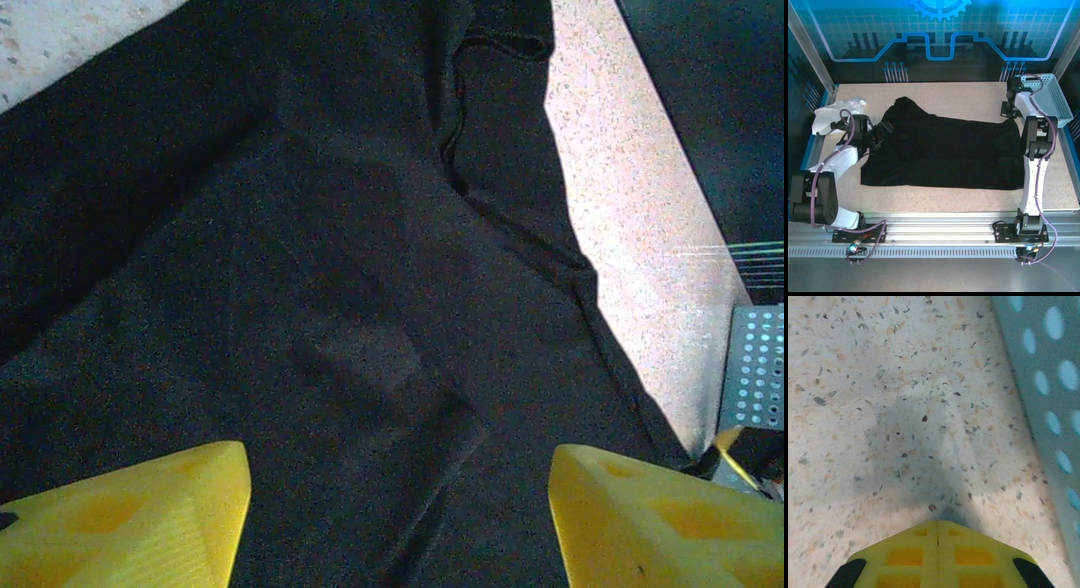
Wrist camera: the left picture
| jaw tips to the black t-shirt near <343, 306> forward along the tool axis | 4 inches |
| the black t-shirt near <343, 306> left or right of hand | left |
